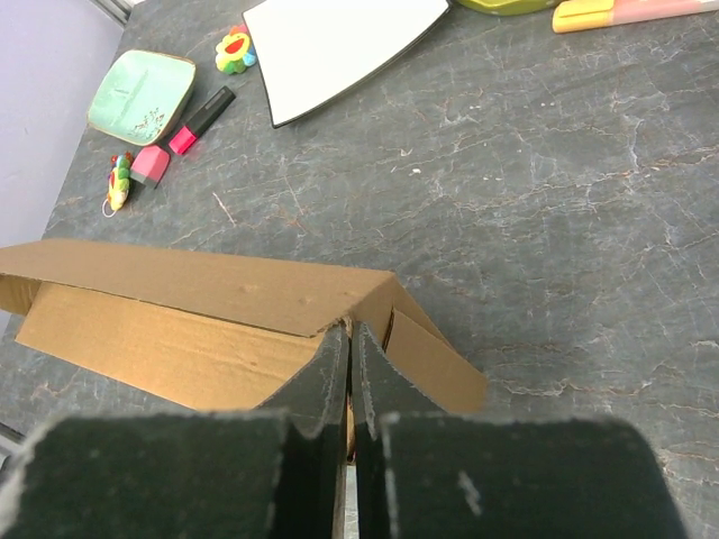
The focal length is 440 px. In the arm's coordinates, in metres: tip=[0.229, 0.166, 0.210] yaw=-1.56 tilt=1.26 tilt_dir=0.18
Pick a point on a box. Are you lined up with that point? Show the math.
Box: pixel (120, 322)
Where the gripper would land if it went straight down: (415, 357)
Error right in the image: about -0.162 m
Error up in the image: about 0.028 m
Image right, in the arm's axes = (cos(yaw), sin(yaw)) = (cos(-1.56), sin(-1.56)) = (0.011, -1.000)
Image up, in the arm's axes = (-sin(yaw), cos(yaw)) = (1.000, 0.011)
Move = error right * image right + error up * image up = -0.162 * (0.011, -1.000) + 0.028 * (1.000, 0.011) = (0.026, 0.162) m
Target = tip + move = (0.229, 0.166) + (0.026, 0.162) = (0.255, 0.328) m
Length of the move = sqrt(0.026^2 + 0.162^2) = 0.164 m
Lined up (within 0.02 m)? 0.164 >= 0.02, so no
